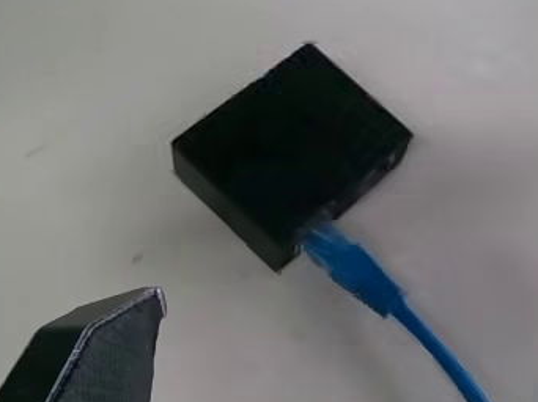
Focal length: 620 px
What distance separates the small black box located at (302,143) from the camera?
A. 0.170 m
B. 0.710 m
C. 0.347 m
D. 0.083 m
A
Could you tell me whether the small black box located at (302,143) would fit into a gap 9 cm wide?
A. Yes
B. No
A
